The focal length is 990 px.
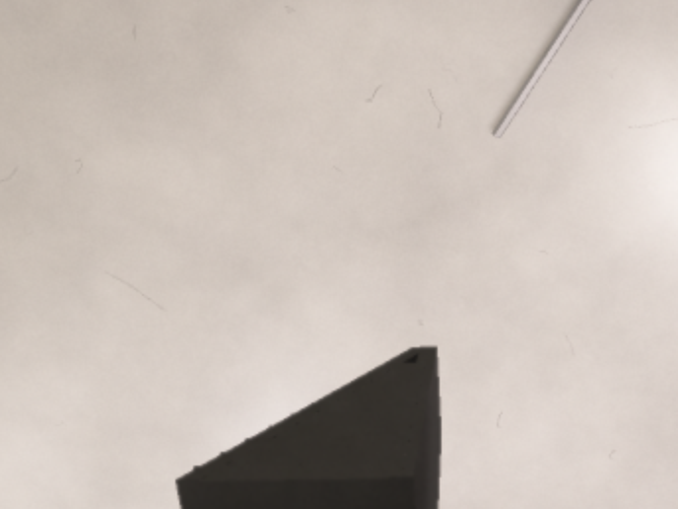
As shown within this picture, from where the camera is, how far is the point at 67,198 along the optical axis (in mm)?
357

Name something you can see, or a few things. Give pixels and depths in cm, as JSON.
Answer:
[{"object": "hex key", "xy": [554, 44], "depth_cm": 31.6}]

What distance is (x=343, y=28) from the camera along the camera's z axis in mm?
322

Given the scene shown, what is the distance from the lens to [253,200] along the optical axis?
1.157 feet

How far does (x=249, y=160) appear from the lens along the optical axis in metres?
0.346

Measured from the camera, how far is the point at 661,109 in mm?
326

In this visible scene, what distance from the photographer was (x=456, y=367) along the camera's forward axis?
1.246 feet
